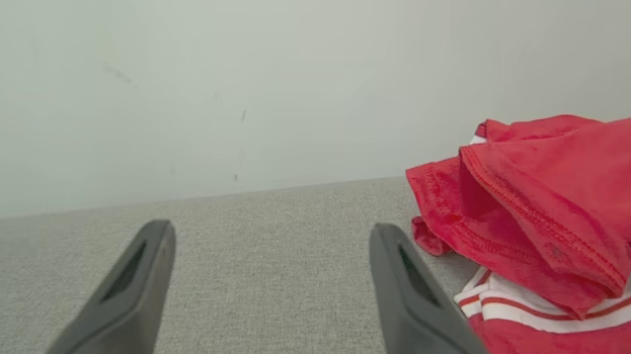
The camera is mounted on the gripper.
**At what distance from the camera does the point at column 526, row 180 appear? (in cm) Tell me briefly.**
Looks like 23.7 centimeters.

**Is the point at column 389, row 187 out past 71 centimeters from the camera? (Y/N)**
N.

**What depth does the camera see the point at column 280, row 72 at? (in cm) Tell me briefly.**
Depth: 65.1 centimeters.

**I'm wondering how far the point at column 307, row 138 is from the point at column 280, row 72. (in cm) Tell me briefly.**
roughly 10.0 centimeters

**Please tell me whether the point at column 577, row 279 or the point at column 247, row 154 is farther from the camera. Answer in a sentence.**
The point at column 247, row 154 is farther.

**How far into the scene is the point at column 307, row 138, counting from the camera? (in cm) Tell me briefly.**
Around 69.2 centimeters.

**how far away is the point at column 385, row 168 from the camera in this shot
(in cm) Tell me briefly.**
71.2 centimeters, roughly.

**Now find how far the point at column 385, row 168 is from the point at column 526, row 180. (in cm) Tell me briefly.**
Approximately 47.5 centimeters.

